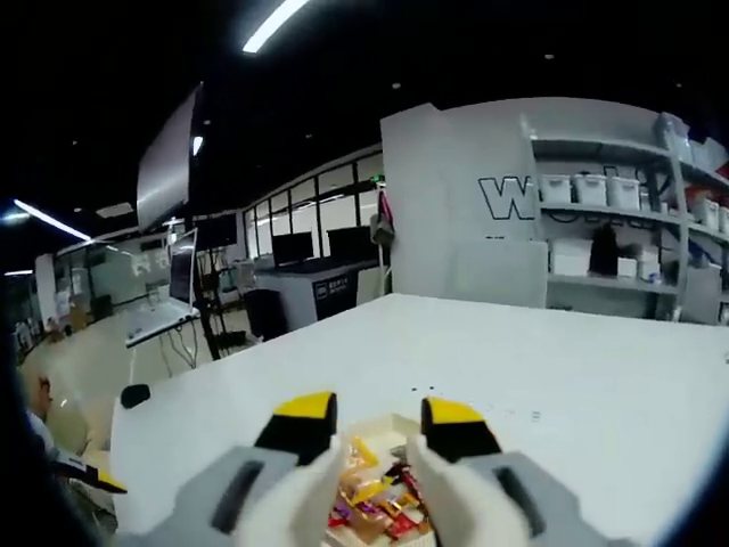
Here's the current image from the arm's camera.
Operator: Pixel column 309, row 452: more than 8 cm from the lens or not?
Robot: no
